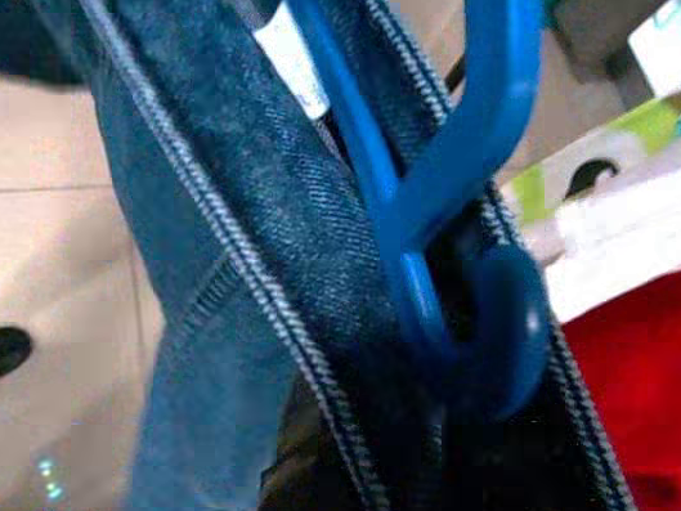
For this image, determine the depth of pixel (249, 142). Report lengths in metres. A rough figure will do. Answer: 0.08 metres
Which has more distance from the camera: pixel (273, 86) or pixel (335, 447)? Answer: Pixel (273, 86)
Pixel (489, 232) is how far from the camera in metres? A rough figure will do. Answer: 0.07 metres
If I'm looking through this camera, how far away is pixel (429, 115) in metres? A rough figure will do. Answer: 0.07 metres
